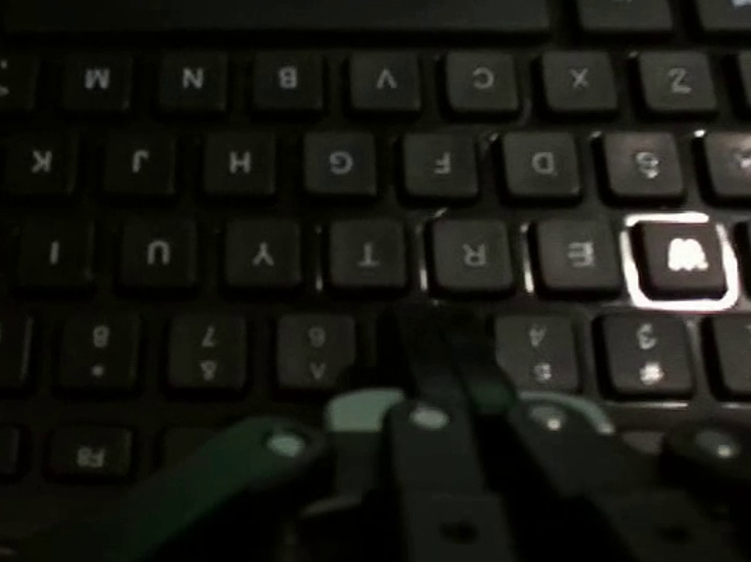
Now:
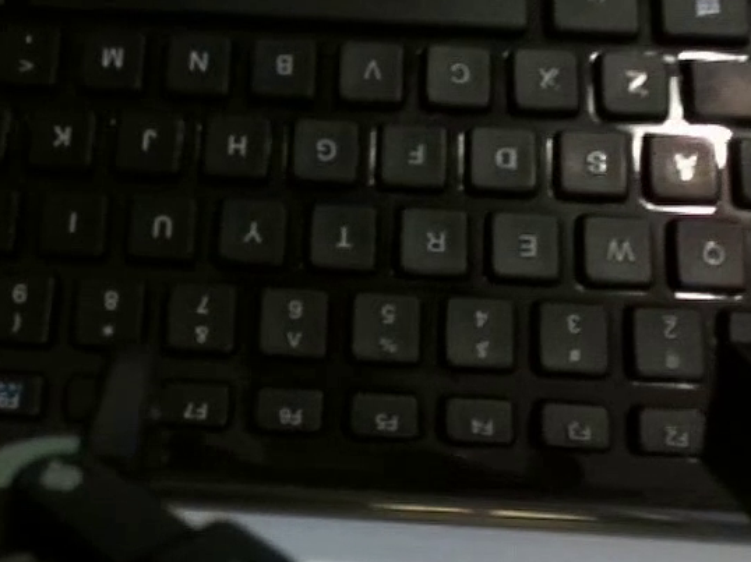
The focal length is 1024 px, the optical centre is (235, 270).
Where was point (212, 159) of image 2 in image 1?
[212, 178]
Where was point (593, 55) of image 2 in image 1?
[628, 54]
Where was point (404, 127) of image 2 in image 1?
[425, 136]
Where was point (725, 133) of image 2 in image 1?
out of view
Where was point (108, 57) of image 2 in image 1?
[92, 79]
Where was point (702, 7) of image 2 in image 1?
[739, 1]
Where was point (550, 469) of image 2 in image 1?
hidden
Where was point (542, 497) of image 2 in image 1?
hidden
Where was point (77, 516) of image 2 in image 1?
on the gripper
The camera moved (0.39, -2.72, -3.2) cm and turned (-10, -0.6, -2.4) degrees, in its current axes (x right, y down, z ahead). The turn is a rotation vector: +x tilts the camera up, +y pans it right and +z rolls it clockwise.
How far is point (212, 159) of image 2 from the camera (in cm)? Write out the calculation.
Same point in image 1: (212, 178)
Lens distortion: small
Without the rotation = (212, 178) rotated by (10, 0.6, 2.4) degrees = (230, -8)
Shift in y = -8 − 159 = -167 px
Pixels from centre = -8 − 270 = -278 px
Depth = (focal length × move down − pixels from centre × move ahead) / shift = (1024 × (-2.72) − (-278) × (-3.2)) / (-167) = (-2785.28 − 889.6) / (-167) = -3674.88 / (-167) = 22.0 cm
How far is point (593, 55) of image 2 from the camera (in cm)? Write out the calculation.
Same point in image 1: (628, 54)
Lens distortion: small
Without the rotation = (628, 54) rotated by (10, 0.6, 2.4) degrees = (675, -125)
Shift in y = -125 − 55 = -180 px
Pixels from centre = -125 − 270 = -395 px
Depth = (focal length × move down − pixels from centre × move ahead) / shift = (1024 × (-2.72) − (-395) × (-3.2)) / (-180) = (-2785.28 − 1264) / (-180) = -4049.28 / (-180) = 22.5 cm
